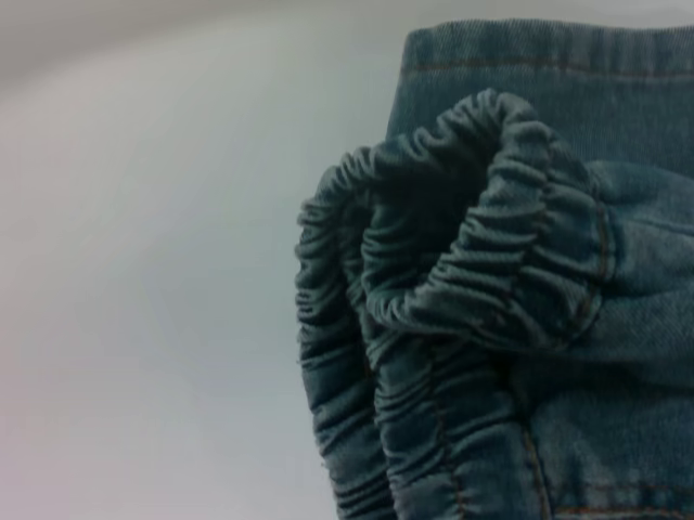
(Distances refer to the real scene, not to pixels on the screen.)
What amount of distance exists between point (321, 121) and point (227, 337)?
0.286ft

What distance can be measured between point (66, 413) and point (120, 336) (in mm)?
30

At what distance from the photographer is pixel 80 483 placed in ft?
0.707

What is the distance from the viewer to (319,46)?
25.2cm

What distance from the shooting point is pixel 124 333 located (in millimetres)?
228

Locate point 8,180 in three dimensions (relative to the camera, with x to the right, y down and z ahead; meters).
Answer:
(-0.125, -0.029, 0.240)

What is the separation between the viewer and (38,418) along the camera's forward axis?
0.220 meters

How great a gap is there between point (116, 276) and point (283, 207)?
0.063 metres

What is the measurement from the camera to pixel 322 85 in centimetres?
25.0

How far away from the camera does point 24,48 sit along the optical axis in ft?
0.822

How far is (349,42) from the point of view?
0.253 metres

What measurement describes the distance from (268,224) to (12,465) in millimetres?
115

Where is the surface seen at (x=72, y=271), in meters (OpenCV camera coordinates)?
(-0.099, 0.003, 0.232)

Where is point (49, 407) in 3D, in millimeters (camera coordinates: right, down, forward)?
(-102, 49, 221)

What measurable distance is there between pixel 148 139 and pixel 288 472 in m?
0.130

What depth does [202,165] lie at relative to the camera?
0.241 m

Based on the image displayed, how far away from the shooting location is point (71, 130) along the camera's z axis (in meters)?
0.244
